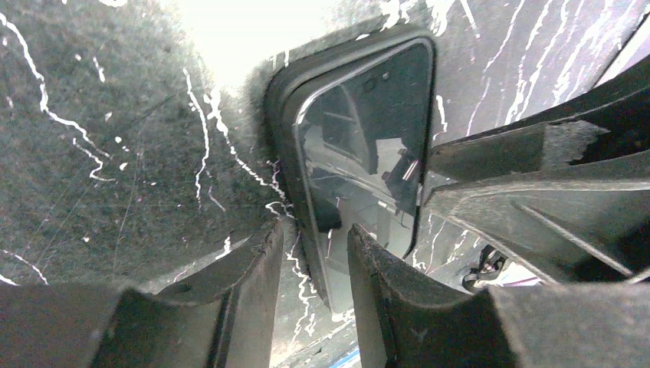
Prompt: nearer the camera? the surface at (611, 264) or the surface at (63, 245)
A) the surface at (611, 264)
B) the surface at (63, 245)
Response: B)

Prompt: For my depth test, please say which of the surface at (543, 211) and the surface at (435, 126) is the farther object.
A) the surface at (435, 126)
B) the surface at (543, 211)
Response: A)

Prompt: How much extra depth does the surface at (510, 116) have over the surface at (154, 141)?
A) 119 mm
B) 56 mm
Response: A)

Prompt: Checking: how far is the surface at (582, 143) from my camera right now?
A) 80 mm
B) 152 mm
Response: B)

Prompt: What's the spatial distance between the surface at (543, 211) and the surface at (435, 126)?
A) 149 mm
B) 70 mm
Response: B)

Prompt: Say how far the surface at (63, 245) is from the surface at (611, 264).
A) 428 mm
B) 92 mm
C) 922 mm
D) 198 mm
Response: D)

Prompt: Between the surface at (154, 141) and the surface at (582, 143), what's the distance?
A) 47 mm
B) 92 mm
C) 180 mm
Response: C)

